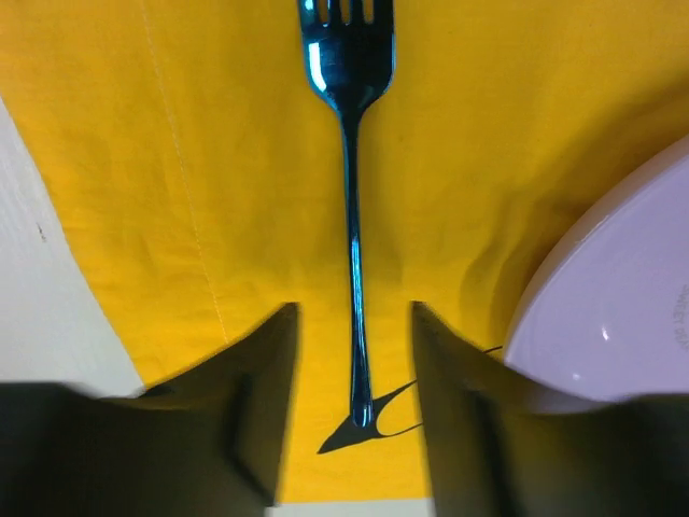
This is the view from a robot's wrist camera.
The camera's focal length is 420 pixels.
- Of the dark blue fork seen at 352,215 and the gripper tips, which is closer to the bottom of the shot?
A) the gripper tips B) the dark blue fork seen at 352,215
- A
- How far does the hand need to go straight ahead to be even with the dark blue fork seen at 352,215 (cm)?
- 1.7 centimetres.
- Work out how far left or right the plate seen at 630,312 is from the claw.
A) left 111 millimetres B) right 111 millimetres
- B
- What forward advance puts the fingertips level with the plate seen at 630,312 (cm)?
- 1.0 centimetres.
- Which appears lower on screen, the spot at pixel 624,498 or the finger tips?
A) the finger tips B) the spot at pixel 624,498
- B
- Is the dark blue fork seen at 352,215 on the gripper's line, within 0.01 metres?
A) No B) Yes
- A
